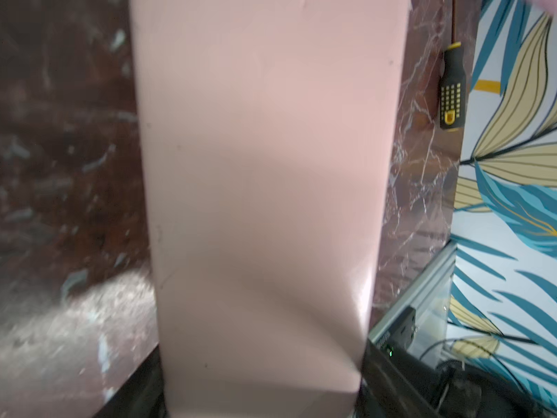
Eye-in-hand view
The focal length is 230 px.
Please verify whether the lens is less than 4.5 inches from the point at (315, 167). (Y/N) -> Y.
Say the depth of the point at (517, 253). Report lengths in inches. -> About 18.3 inches.
camera to the point at (257, 24) longer than camera to the point at (10, 230)? (Y/N) -> N.
How far is it from the point at (315, 167) over to the point at (517, 253), in inches? -> About 23.4 inches.
Need to know the nearer one: the point at (88, 269) or the point at (444, 287). -> The point at (88, 269).
Depth reading at the point at (503, 66), in inches? -> About 15.5 inches.
